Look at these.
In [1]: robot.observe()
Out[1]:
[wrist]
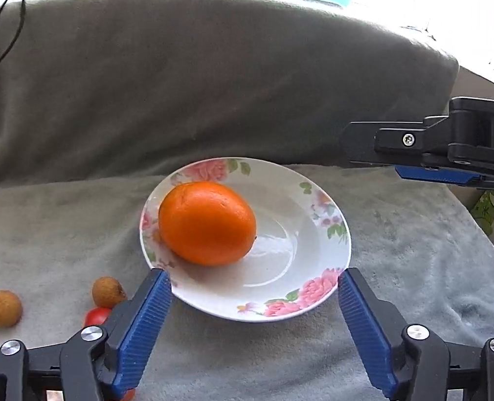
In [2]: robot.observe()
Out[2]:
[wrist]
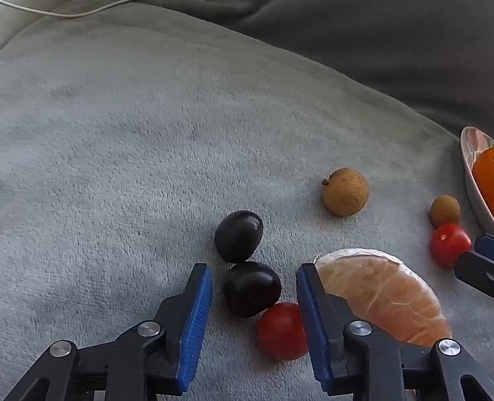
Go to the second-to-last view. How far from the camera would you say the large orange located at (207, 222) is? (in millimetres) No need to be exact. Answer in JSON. {"answer_mm": 206}
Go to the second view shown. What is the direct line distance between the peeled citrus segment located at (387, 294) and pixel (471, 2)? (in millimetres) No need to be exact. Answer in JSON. {"answer_mm": 299}
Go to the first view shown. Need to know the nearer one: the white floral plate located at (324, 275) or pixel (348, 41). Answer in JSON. {"answer": "white floral plate located at (324, 275)"}
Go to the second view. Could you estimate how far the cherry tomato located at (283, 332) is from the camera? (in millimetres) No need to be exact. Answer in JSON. {"answer_mm": 109}
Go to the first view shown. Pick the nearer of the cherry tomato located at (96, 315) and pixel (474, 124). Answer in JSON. {"answer": "pixel (474, 124)"}
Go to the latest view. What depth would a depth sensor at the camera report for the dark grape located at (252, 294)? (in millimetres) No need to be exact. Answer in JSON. {"answer_mm": 116}
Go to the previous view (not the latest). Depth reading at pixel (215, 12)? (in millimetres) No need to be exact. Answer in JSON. {"answer_mm": 245}
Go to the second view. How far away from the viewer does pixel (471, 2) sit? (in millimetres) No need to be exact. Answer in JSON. {"answer_mm": 190}
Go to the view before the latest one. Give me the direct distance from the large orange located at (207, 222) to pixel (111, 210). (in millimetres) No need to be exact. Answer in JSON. {"answer_mm": 121}
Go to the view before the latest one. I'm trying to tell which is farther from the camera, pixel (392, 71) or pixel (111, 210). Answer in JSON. {"answer": "pixel (392, 71)"}
